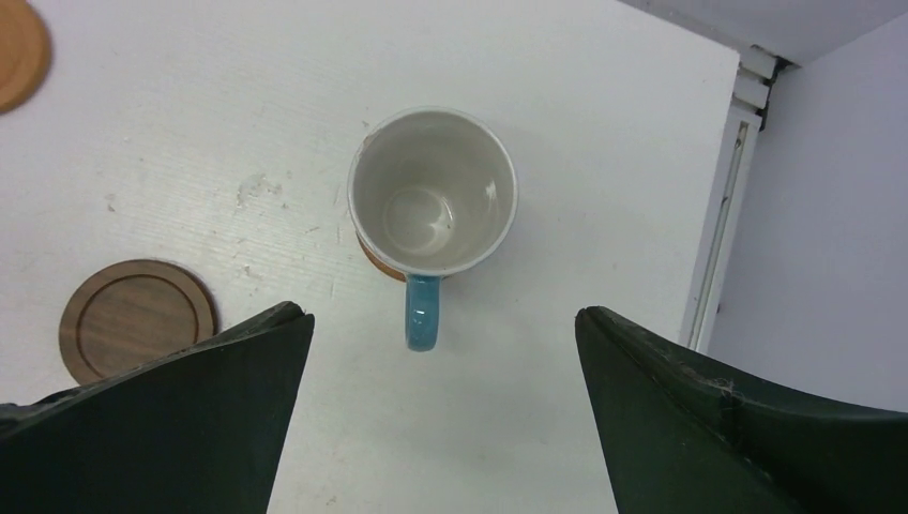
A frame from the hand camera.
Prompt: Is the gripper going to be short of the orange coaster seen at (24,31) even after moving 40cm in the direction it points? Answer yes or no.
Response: No

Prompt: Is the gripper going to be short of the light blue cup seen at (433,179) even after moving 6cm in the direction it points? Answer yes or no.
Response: Yes

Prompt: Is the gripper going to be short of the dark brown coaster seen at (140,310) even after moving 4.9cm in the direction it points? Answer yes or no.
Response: Yes

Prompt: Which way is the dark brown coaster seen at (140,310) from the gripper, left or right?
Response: left

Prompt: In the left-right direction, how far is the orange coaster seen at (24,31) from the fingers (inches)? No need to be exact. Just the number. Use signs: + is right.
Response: -11

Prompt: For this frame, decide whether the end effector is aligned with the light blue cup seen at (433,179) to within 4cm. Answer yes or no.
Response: No

